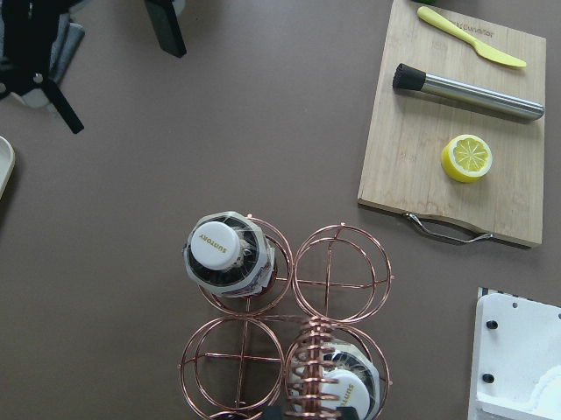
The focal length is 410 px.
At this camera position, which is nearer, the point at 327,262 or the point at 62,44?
the point at 327,262

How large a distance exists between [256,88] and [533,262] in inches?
16.65

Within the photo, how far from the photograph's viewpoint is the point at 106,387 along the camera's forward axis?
0.42 meters

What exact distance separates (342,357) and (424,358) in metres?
0.19

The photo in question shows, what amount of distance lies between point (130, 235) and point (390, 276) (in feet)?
1.00

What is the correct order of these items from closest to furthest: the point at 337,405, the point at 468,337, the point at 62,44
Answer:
the point at 337,405 → the point at 468,337 → the point at 62,44

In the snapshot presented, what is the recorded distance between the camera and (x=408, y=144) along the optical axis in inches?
20.86

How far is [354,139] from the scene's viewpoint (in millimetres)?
541

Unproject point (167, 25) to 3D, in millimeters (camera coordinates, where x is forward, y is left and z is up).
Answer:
(305, 84, 140)

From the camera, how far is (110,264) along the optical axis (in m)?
0.46

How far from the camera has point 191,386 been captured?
43.4cm

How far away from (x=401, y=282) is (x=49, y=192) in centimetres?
43.1

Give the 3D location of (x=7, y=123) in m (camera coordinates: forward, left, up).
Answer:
(0.497, 0.334, 0.109)

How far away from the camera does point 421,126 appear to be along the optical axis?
54.0 cm

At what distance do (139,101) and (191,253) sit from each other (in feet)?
0.96

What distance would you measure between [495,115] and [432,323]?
0.30m

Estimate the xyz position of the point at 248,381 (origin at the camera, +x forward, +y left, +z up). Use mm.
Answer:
(441, 35, -183)

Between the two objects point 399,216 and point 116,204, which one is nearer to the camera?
point 116,204

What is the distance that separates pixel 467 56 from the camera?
589 millimetres

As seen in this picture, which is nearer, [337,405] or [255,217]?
[337,405]

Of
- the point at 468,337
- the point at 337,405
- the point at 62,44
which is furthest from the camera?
the point at 62,44

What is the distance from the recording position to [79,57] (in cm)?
53.3

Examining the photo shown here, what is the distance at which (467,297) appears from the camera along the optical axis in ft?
1.62
